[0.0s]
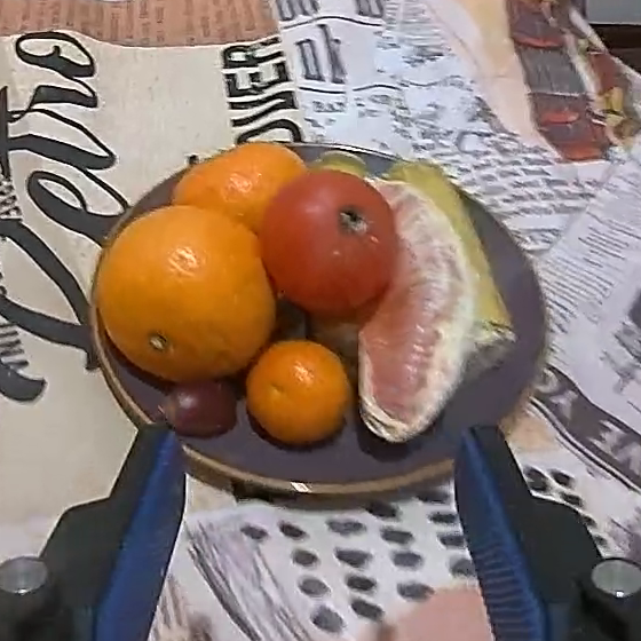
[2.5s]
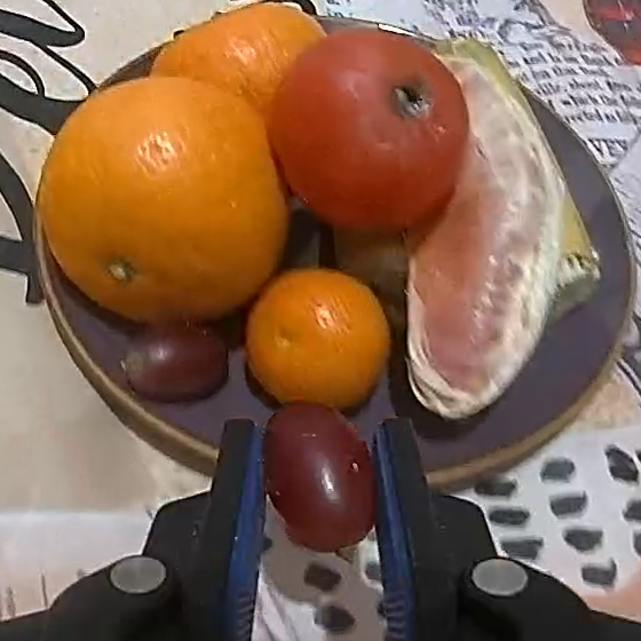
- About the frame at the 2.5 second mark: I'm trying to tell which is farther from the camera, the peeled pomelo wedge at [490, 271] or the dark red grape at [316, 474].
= peeled pomelo wedge
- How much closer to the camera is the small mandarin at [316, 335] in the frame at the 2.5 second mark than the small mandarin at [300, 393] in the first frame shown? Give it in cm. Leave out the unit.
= 7.1
